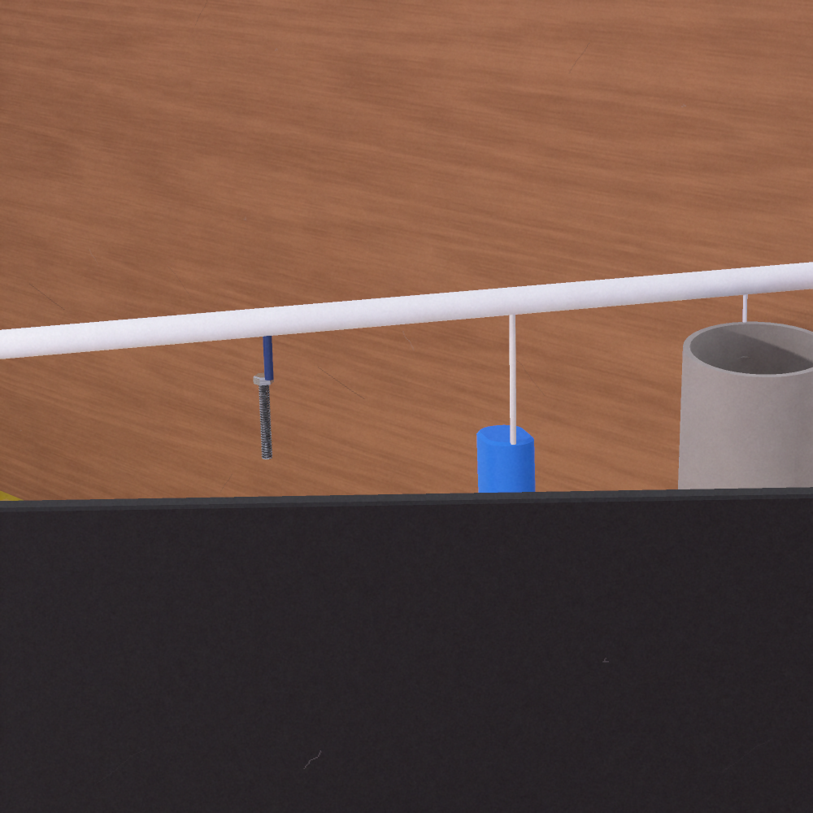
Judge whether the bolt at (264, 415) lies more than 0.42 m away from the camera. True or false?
true

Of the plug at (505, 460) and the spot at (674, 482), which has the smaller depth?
plug at (505, 460)

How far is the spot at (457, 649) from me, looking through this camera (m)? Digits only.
0.654

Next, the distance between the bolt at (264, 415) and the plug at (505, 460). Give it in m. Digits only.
0.113

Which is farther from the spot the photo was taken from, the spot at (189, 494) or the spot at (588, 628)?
spot at (189, 494)

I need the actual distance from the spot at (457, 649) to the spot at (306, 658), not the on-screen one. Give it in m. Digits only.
0.046

